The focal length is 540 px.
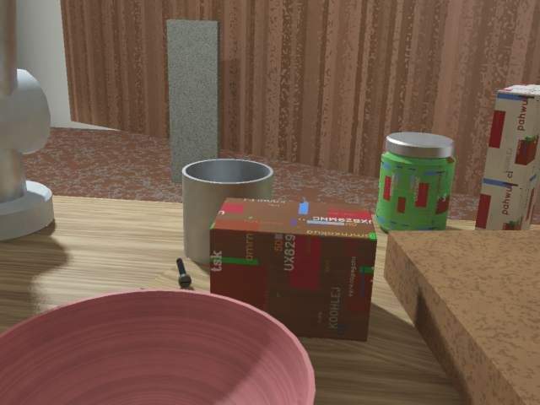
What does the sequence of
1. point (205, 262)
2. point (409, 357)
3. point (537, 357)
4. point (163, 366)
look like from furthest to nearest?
1. point (205, 262)
2. point (409, 357)
3. point (163, 366)
4. point (537, 357)

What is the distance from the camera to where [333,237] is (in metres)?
0.375

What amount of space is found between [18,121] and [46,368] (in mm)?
317

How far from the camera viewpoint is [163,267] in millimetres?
508

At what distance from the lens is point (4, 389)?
291 mm

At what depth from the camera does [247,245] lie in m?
0.383

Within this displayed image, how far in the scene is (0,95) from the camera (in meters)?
0.531

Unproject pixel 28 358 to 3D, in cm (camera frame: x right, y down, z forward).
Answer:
(-13.9, 8.9, 30.9)

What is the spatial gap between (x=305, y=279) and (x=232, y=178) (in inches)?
8.35

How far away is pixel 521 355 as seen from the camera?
12.15 inches

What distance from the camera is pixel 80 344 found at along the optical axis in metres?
0.333

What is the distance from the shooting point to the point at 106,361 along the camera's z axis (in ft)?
1.103

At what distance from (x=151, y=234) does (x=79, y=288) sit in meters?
0.132

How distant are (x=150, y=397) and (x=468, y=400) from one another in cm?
19.5

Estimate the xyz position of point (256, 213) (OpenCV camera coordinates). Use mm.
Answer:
(-11, 8, 415)

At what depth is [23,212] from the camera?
21.84 inches

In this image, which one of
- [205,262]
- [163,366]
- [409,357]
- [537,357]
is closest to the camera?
[537,357]

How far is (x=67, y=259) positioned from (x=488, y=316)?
378 millimetres

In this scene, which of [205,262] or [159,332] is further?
[205,262]

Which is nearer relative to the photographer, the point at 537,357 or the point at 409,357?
the point at 537,357

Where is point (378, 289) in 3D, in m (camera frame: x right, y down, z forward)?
(0.096, 0.077, 0.478)

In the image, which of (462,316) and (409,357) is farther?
(409,357)

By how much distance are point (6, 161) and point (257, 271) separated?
0.323 m
